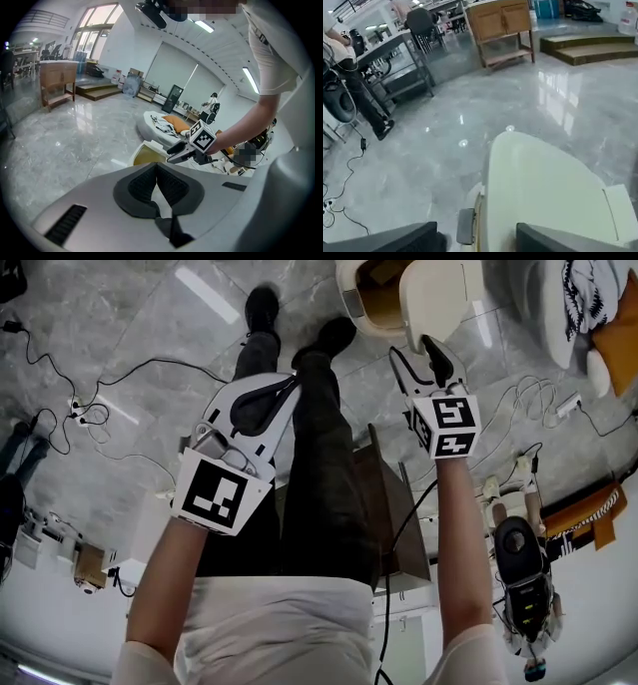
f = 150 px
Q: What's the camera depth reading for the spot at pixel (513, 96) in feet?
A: 4.1 ft
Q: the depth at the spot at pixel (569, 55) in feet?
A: 4.8 ft
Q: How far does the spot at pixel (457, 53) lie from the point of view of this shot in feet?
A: 6.1 ft
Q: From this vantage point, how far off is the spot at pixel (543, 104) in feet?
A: 3.5 ft
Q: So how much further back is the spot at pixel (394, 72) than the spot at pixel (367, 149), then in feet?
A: 0.8 ft
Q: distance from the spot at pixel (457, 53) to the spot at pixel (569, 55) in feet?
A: 4.3 ft
